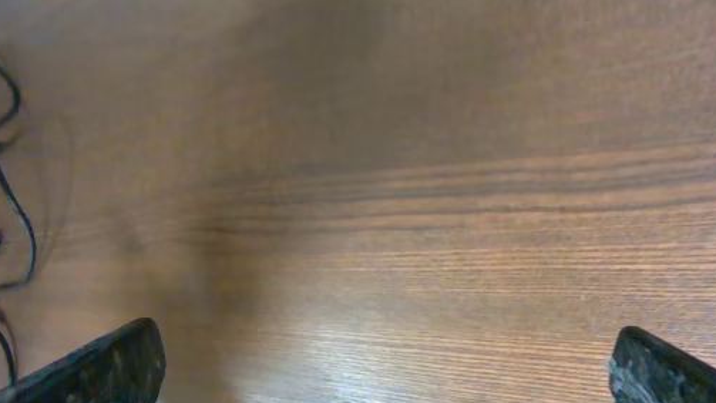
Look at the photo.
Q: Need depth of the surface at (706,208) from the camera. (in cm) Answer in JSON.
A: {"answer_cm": 19.1}
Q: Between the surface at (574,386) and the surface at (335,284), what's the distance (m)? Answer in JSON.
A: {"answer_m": 0.151}
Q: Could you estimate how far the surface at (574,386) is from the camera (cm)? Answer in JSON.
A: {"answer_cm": 22.1}
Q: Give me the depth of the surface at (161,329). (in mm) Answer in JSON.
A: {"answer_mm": 407}
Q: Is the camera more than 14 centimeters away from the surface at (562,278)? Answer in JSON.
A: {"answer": true}
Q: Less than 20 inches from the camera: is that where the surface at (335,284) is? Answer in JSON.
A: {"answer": true}
